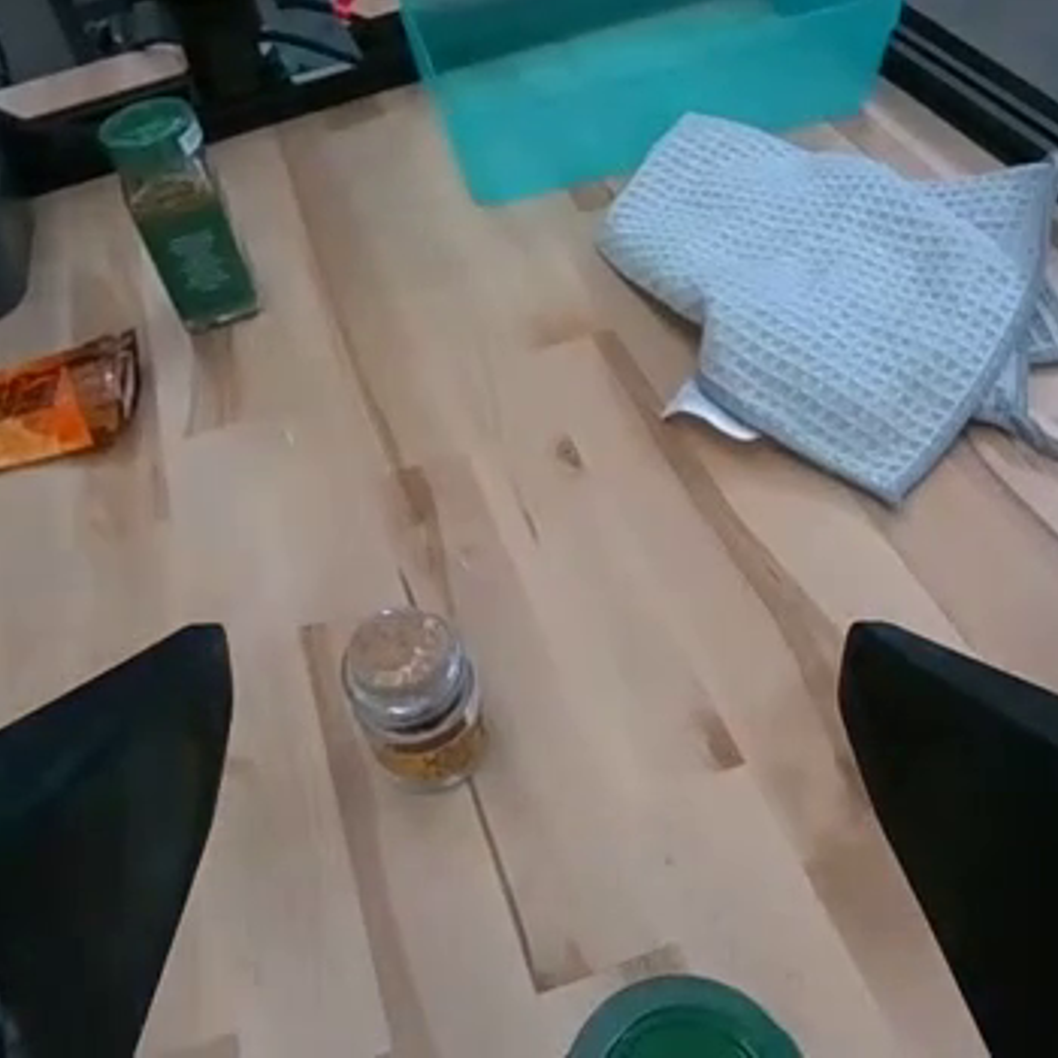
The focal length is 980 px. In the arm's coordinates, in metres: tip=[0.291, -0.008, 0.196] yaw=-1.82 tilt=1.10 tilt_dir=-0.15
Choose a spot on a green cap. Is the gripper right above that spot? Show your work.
Green cap: pixel (675, 1014)
Spot straight below the gripper: (625, 972)
Offset right in the image: about 0.008 m
Offset up in the image: about -0.008 m
Image right, in the arm's axes = (cos(yaw), sin(yaw)) = (cos(-1.82), sin(-1.82)) = (-0.247, -0.969)
Image up, in the arm's axes = (-sin(yaw), cos(yaw)) = (0.969, -0.247)
Move = offset right * image right + offset up * image up = 0.008 * (-0.247, -0.969) + (-0.008) * (0.969, -0.247) = (-0.010, -0.006) m
Target = tip + move = (0.291, -0.008) + (-0.010, -0.006) = (0.281, -0.014) m
Length of the move = sqrt((-0.010)^2 + (-0.006)^2) = 0.012 m
Lined up (within 0.02 m)? 0.012 < 0.02, so yes
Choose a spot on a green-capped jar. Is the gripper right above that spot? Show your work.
Green-capped jar: pixel (152, 134)
Spot straight below the gripper: (625, 972)
Offset right in the image: about -0.176 m
Offset up in the image: about 0.364 m
Image right, in the arm's axes = (cos(yaw), sin(yaw)) = (cos(-1.82), sin(-1.82)) = (-0.247, -0.969)
Image up, in the arm's axes = (-sin(yaw), cos(yaw)) = (0.969, -0.247)
Move = offset right * image right + offset up * image up = -0.176 * (-0.247, -0.969) + 0.364 * (0.969, -0.247) = (0.396, 0.081) m
Target = tip + move = (0.291, -0.008) + (0.396, 0.081) = (0.687, 0.073) m
Length of the move = sqrt(0.396^2 + 0.081^2) = 0.404 m
Lined up (within 0.02 m)? 0.404 >= 0.02, so no
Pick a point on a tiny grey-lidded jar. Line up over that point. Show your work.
Tiny grey-lidded jar: pixel (406, 663)
Spot straight below the gripper: (625, 972)
Offset right in the image: about -0.058 m
Offset up in the image: about 0.105 m
Image right, in the arm's axes = (cos(yaw), sin(yaw)) = (cos(-1.82), sin(-1.82)) = (-0.247, -0.969)
Image up, in the arm's axes = (-sin(yaw), cos(yaw)) = (0.969, -0.247)
Move = offset right * image right + offset up * image up = -0.058 * (-0.247, -0.969) + 0.105 * (0.969, -0.247) = (0.116, 0.030) m
Target = tip + move = (0.291, -0.008) + (0.116, 0.030) = (0.407, 0.022) m
Length of the move = sqrt(0.116^2 + 0.030^2) = 0.120 m
Lined up already (within 0.02 m)? 0.120 >= 0.02, so no
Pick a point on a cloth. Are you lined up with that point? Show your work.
Cloth: pixel (850, 273)
Spot straight below the gripper: (625, 972)
Offset right in the image: about 0.124 m
Offset up in the image: about 0.306 m
Image right, in the arm's axes = (cos(yaw), sin(yaw)) = (cos(-1.82), sin(-1.82)) = (-0.247, -0.969)
Image up, in the arm's axes = (-sin(yaw), cos(yaw)) = (0.969, -0.247)
Move = offset right * image right + offset up * image up = 0.124 * (-0.247, -0.969) + 0.306 * (0.969, -0.247) = (0.266, -0.196) m
Target = tip + move = (0.291, -0.008) + (0.266, -0.196) = (0.557, -0.204) m
Length of the move = sqrt(0.266^2 + (-0.196)^2) = 0.330 m
Lined up (within 0.02 m)? 0.330 >= 0.02, so no
